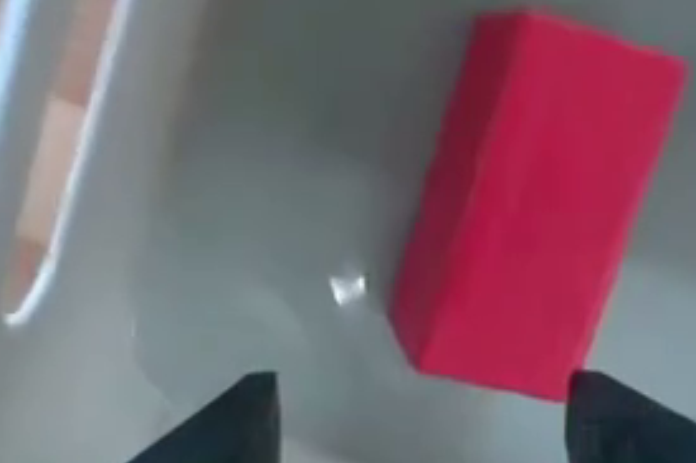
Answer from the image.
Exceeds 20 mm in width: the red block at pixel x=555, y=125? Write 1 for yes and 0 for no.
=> 1
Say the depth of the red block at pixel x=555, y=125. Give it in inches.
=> 5.3 in.
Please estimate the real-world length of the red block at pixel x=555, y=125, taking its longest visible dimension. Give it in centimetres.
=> 6.2 cm.
